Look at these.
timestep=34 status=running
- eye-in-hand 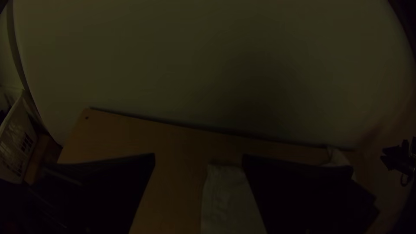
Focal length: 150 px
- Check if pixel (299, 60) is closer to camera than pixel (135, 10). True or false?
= false
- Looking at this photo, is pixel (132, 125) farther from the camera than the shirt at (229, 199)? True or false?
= true
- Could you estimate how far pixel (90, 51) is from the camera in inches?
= 7.9
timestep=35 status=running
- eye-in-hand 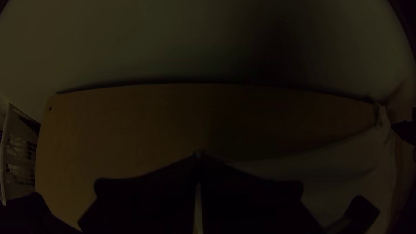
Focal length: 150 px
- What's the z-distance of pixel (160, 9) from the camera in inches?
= 4.0
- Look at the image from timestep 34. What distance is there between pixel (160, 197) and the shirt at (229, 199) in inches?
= 4.6
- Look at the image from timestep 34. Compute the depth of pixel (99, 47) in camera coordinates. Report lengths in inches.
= 7.8
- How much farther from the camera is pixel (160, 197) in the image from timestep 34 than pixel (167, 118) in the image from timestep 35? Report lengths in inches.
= 2.2
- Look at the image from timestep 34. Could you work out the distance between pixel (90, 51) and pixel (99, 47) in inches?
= 1.0
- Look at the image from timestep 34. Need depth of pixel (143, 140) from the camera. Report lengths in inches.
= 10.8
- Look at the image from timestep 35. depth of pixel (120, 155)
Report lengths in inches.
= 5.6
